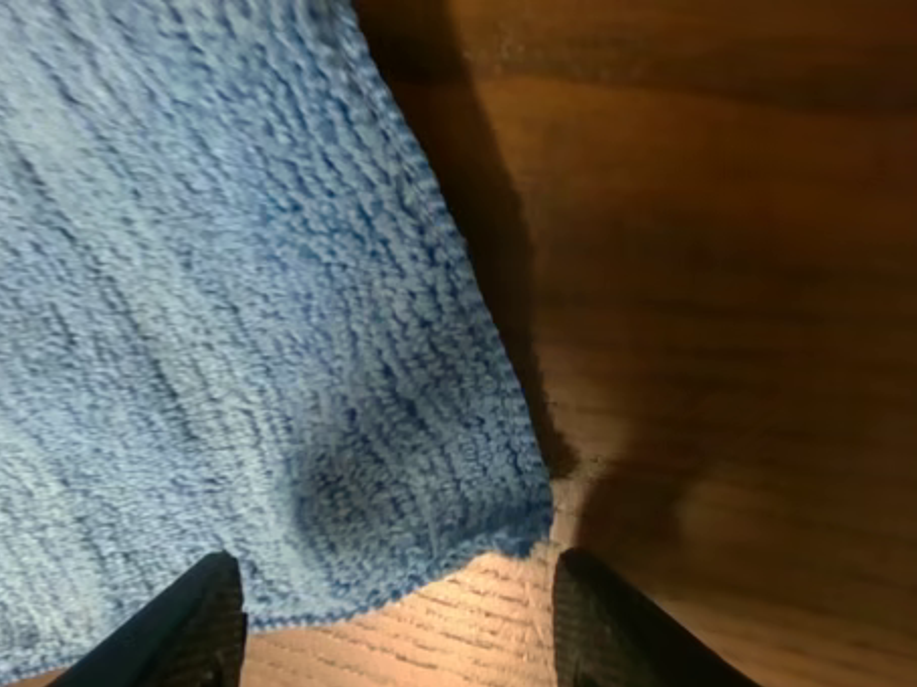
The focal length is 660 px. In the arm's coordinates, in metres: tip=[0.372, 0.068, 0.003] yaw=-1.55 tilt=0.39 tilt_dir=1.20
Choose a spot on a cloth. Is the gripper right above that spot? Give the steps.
Cloth: pixel (128, 354)
Where the gripper would land: (415, 558)
Offset right in the picture ≈ -0.052 m
Offset up in the picture ≈ 0.029 m
Picture right, in the arm's axes = (cos(yaw), sin(yaw)) = (cos(-1.55), sin(-1.55)) = (0.021, -1.000)
Picture up, in the arm's axes = (-sin(yaw), cos(yaw)) = (1.000, 0.021)
Move = offset right × picture right + offset up × picture up = -0.052 × (0.021, -1.000) + 0.029 × (1.000, 0.021) = (0.028, 0.053) m
Goal = tip + move = (0.372, 0.068) + (0.028, 0.053) = (0.400, 0.121) m
Distance to move = √(0.028² + 0.053²) = 0.060 m
Lined up (within 0.02 m)? 0.060 ≥ 0.02, so no
